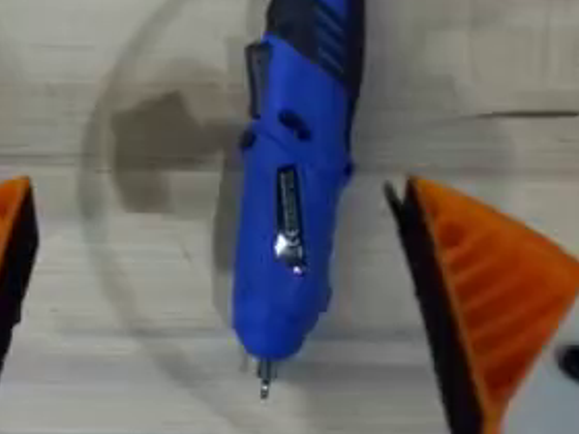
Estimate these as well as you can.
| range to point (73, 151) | 0.37 m |
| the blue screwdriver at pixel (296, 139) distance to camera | 0.34 m |
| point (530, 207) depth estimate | 0.40 m |
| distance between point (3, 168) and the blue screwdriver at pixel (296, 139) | 0.15 m |
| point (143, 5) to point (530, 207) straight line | 0.22 m |
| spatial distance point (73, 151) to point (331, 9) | 0.15 m |
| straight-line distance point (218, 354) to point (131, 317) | 0.05 m |
